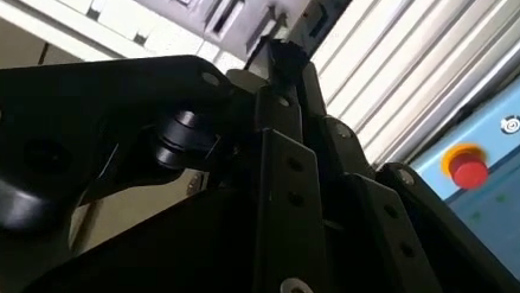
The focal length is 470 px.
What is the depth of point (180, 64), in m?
0.109
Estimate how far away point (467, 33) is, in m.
0.370
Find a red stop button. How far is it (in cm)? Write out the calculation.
Location: (468, 170)
Opposite edges: (461, 153), (475, 188)
Apparent size = √((475 − 461)² + (188 − 153)²) = 38 px
Real size ≈ 3.1 cm
Distance from the camera = focal length × real size / apparent size = 470 × 3.1 / 38 = 38.3 cm
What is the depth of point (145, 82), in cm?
9.7
